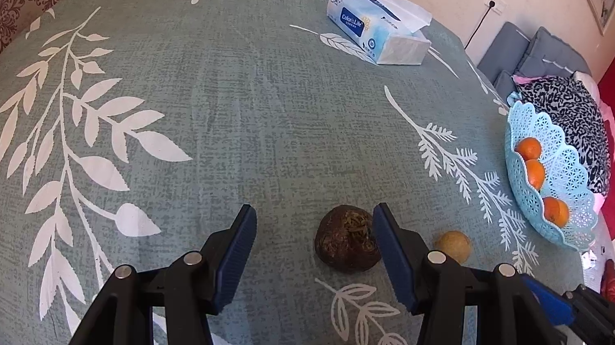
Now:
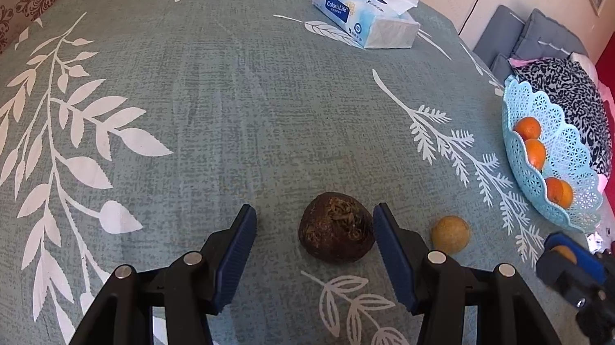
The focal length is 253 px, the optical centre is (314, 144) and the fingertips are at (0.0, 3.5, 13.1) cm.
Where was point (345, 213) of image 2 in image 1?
[359, 226]
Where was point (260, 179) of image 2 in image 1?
[277, 189]
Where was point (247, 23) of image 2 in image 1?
[264, 32]
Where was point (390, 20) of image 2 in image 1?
[403, 38]
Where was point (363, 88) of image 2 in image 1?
[375, 104]
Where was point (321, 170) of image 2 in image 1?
[336, 183]
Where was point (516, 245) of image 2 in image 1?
[512, 260]
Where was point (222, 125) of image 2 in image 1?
[241, 135]
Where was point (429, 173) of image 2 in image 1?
[435, 189]
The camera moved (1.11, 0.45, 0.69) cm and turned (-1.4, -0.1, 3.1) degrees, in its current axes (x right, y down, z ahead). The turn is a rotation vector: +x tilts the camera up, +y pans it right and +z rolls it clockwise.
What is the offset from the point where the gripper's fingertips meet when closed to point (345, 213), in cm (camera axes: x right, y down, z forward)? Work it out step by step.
Same point in image 1: (359, 226)
Lens distortion: too large to triangulate
Depth ≈ 12.0 cm
Right of the camera = (x - centre x) × depth / focal length = (345 - 314) × 12.0 / 253 = 1.5 cm
Down from the camera = (y - centre y) × depth / focal length = (213 - 144) × 12.0 / 253 = 3.3 cm
Offset = (right, down, depth) - fingertips = (1.5, 3.3, 12.0) - (0.0, 3.5, 13.1) = (1.5, -0.2, -1.1) cm
Between the fingers? yes
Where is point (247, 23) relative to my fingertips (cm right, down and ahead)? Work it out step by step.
Same point in image 1: (264, 32)
Lens distortion: too large to triangulate
Depth ≈ 23.4 cm
Right of the camera ≈ -6.9 cm
Down from the camera ≈ -12.6 cm
Offset = (right, down, depth) - fingertips = (-6.9, -12.6, 23.4) - (0.0, 3.5, 13.1) = (-6.9, -16.1, 10.3) cm
Between the fingers? no
